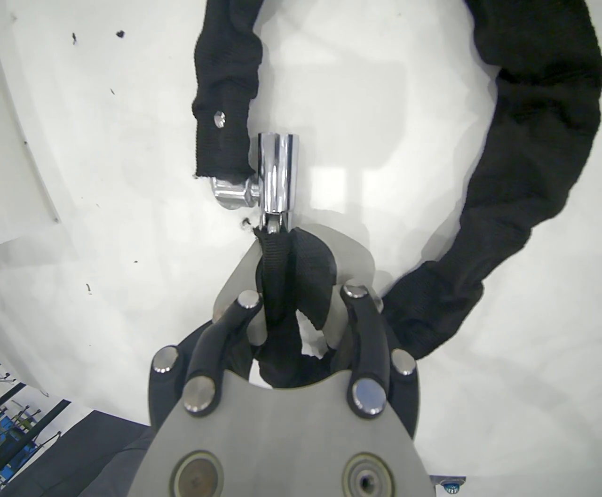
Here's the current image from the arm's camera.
**Question:** From this vantage point, how far off is the spot at pixel <180, 133>, in mm?
**Answer:** Roughly 124 mm.

**Question:** From this vantage point, how far off is the spot at pixel <358, 118>, in mm?
**Answer:** Roughly 101 mm.

**Question:** From this vantage point, how far off is the spot at pixel <539, 365>, in mm?
**Answer:** Roughly 122 mm.

**Question:** From this vantage point, how far off is the spot at pixel <106, 214>, in mm?
**Answer:** Roughly 159 mm.

**Question:** From this vantage point, how far off is the spot at pixel <427, 369>, in mm?
**Answer:** Roughly 140 mm.

**Question:** From this vantage point, how far off is the spot at pixel <396, 422>, in mm?
**Answer:** Roughly 52 mm.

**Question:** Range to the spot at pixel <507, 433>, in mm?
**Answer:** Roughly 146 mm.

